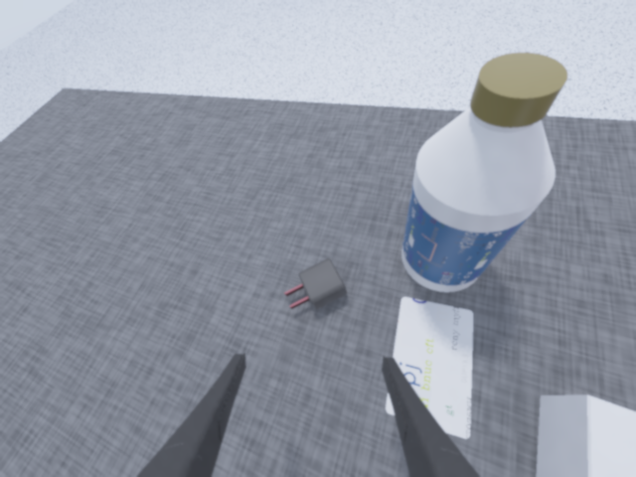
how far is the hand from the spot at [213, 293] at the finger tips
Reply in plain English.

Straight-line range from the fingertips to the spot at [213, 293]: 164 mm.

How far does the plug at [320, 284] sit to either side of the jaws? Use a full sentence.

The lateral offset of the plug at [320, 284] from the gripper fingertips is 4 mm right.

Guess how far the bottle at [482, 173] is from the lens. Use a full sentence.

From the lens, the bottle at [482, 173] is about 127 mm away.

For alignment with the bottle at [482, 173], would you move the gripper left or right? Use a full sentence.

The bottle at [482, 173] is positioned to the gripper's right.

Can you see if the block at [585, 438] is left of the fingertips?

No

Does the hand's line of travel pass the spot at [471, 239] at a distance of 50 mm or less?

No

